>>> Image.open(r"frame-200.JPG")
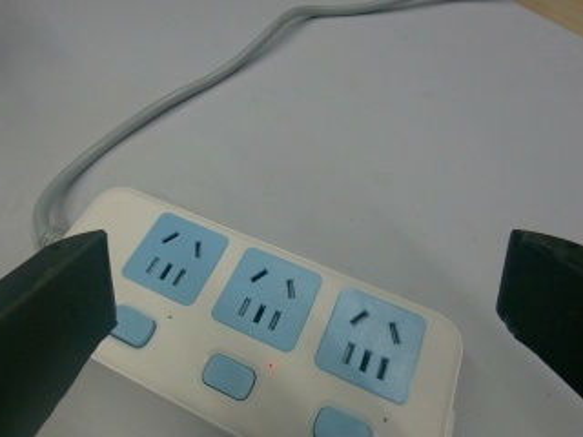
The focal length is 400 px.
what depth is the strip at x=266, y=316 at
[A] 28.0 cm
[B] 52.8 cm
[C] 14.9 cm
C
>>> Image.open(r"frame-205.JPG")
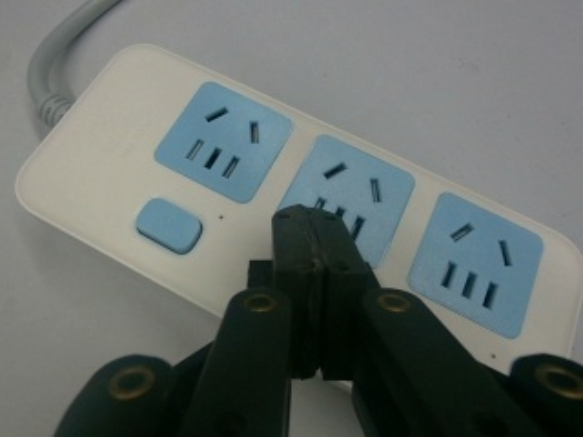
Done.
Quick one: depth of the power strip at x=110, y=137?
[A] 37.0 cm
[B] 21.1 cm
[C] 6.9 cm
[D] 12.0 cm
D
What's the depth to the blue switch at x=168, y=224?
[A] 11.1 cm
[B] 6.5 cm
A
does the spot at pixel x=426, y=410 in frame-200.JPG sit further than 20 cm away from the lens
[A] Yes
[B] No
B
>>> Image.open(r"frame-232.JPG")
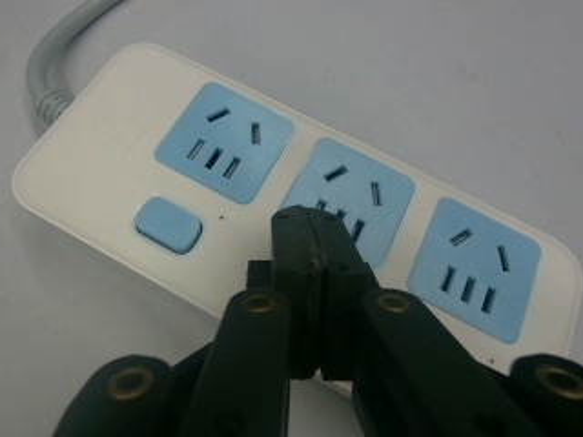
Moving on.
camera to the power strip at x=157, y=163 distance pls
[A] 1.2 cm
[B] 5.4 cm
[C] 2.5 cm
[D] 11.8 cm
D
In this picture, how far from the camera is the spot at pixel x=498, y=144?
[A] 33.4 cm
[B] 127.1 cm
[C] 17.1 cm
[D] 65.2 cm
C
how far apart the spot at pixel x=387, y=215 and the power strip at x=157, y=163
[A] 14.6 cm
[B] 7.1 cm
B
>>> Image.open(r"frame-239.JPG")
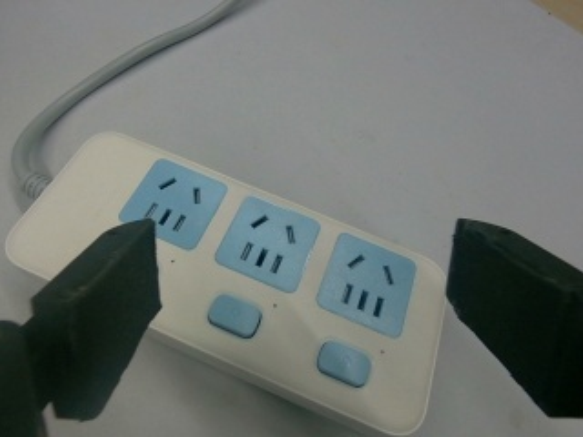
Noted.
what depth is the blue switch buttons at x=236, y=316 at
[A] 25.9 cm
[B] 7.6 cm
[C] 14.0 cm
C
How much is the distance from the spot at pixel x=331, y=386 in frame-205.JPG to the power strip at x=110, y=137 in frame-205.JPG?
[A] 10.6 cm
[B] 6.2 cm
A
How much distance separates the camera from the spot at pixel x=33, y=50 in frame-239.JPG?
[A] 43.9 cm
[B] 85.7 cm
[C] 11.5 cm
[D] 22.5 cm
D
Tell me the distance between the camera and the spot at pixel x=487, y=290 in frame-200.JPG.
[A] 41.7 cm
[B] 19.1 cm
B
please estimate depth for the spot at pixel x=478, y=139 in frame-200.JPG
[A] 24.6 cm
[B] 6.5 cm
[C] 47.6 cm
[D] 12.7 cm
A
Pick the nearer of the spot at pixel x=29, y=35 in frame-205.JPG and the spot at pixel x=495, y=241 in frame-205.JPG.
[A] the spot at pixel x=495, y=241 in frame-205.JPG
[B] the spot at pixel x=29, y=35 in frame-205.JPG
A
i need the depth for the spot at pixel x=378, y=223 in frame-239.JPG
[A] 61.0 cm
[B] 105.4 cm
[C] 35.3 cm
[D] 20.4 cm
D
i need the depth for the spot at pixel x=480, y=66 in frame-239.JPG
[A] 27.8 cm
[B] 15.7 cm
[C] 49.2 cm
A
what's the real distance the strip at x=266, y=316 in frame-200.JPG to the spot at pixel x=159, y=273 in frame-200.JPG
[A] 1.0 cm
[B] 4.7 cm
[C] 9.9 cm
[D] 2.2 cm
B
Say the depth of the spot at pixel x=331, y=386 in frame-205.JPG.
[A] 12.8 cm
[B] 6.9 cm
A
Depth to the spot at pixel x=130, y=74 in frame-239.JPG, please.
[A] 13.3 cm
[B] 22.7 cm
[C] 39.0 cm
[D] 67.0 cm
B
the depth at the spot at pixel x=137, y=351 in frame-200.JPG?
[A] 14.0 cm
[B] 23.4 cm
A
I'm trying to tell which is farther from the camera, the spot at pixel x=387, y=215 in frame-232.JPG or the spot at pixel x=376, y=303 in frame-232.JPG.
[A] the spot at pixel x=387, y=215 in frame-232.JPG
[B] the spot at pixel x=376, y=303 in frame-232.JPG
A
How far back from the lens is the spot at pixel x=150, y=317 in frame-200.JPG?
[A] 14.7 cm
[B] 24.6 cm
A
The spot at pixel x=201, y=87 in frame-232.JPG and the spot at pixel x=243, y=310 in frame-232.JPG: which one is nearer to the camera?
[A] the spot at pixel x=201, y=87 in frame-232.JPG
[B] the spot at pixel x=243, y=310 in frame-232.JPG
B
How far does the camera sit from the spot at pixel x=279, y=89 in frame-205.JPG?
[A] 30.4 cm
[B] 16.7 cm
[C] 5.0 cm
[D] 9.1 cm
B
